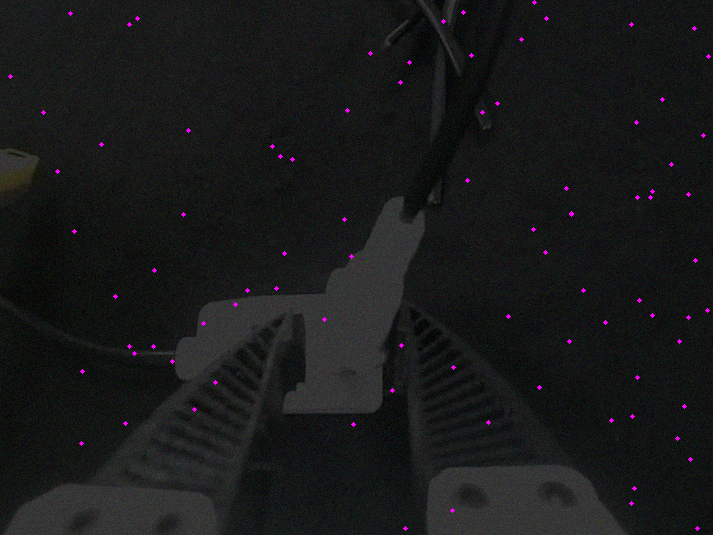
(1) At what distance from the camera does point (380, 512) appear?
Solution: 0.141 m
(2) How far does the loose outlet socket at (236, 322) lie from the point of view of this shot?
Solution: 0.147 m
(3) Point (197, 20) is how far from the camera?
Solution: 0.194 m
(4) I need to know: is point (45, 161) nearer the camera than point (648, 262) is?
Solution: no
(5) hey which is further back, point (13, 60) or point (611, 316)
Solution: point (13, 60)
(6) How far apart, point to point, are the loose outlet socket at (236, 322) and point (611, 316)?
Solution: 0.103 m
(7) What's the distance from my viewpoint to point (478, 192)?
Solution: 0.160 m
